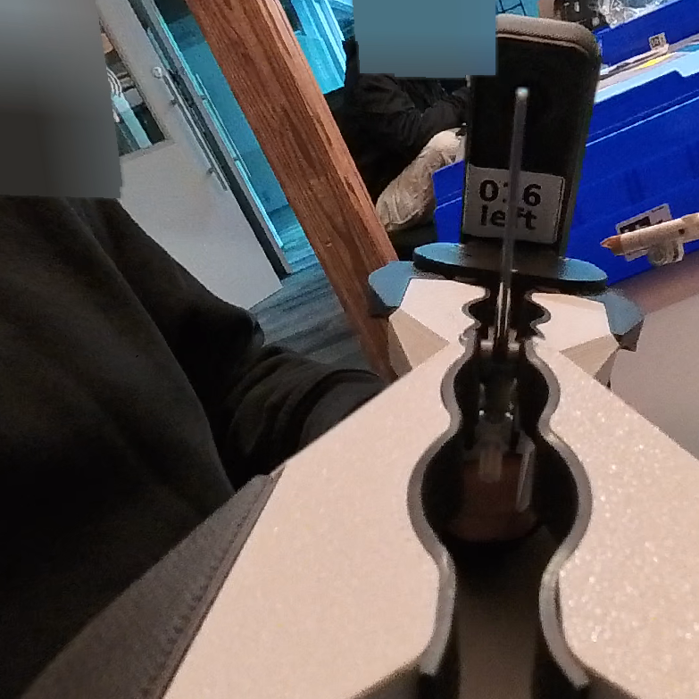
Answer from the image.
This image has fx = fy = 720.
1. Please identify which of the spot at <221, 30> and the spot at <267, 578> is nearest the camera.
spot at <267, 578>
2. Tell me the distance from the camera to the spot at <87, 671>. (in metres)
0.075
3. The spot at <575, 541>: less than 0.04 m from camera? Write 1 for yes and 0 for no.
0
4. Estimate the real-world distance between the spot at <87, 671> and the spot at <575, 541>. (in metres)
0.053
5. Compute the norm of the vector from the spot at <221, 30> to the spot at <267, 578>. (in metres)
2.042
